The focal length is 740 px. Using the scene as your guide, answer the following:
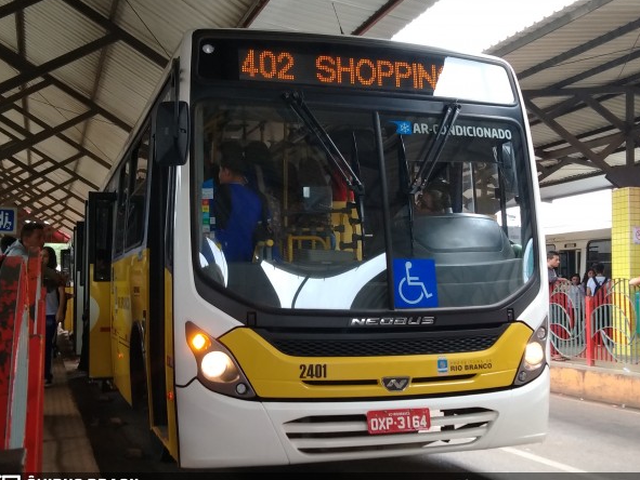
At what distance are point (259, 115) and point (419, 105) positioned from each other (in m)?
1.06

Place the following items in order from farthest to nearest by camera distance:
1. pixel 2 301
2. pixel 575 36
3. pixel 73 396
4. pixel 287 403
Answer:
1. pixel 575 36
2. pixel 73 396
3. pixel 287 403
4. pixel 2 301

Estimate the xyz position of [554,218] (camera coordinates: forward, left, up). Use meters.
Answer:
(20.93, -6.69, 0.60)

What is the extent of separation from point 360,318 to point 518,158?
5.52 feet

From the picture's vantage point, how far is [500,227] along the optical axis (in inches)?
190

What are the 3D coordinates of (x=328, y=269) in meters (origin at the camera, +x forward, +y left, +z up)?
(4.33, -0.05, -0.18)

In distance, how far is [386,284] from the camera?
172 inches

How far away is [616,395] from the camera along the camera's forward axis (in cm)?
897

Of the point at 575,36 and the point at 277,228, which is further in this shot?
the point at 575,36

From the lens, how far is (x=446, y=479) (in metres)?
5.11

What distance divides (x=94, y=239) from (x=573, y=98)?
31.7 feet

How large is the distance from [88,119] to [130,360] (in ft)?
64.5

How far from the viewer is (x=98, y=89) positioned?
2028cm

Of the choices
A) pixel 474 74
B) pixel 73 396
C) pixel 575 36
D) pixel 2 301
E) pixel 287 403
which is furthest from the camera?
pixel 575 36

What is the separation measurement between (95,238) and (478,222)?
4.82 metres

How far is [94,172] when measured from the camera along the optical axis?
33474 millimetres

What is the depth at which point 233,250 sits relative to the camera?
429 centimetres

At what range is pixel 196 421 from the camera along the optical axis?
13.2 feet

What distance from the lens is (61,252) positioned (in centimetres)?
1647

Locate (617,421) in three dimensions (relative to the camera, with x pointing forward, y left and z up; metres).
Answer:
(7.80, -3.17, -1.93)

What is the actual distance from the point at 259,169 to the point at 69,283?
1352cm

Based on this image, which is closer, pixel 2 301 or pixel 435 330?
pixel 2 301

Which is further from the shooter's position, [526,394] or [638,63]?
[638,63]
